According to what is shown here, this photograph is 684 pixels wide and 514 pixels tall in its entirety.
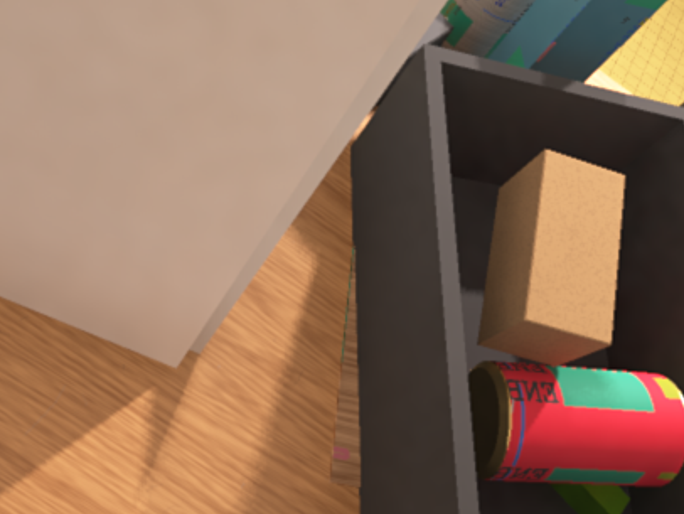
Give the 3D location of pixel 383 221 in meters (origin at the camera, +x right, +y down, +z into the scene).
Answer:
(0.025, -0.022, 0.544)

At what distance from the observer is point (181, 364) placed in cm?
51.5

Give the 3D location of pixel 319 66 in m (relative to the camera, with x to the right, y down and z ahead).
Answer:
(-0.007, -0.058, 0.271)

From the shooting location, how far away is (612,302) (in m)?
0.469

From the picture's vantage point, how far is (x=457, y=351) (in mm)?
442

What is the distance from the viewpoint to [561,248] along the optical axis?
18.52 inches

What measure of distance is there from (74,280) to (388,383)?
0.177 meters

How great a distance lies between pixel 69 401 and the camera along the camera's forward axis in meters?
0.484

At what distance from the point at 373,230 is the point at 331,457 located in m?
0.140

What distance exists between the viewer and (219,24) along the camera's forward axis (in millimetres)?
268

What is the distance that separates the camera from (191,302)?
433 millimetres

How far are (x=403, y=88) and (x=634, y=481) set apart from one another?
26.8 centimetres

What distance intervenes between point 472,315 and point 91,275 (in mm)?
264

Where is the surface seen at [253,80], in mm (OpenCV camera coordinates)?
(-28, -56, 284)

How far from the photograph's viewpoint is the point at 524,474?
0.489 m

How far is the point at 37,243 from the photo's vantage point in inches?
16.72
